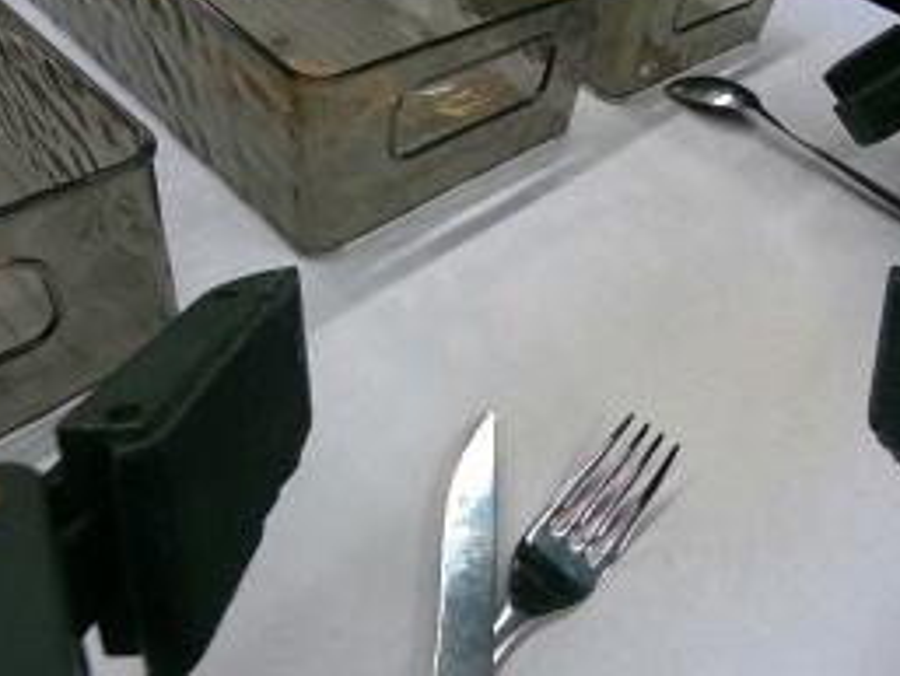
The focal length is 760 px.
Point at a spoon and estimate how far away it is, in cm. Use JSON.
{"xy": [709, 92], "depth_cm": 40.1}
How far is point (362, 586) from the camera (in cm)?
19.7
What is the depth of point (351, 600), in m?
0.194
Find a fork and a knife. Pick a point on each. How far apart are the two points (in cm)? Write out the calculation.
Fork: at (572, 548), depth ~ 21.4 cm
Knife: at (467, 548), depth ~ 20.8 cm
Difference across the image ~ 2.9 cm
Depth difference = 21.4 - 20.8 = 0.6 cm
Straight-line distance = sqrt(difference across the image**2 + depth difference**2) = sqrt(2.9**2 + 0.6**2) = 3.0 cm
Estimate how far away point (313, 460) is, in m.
0.220
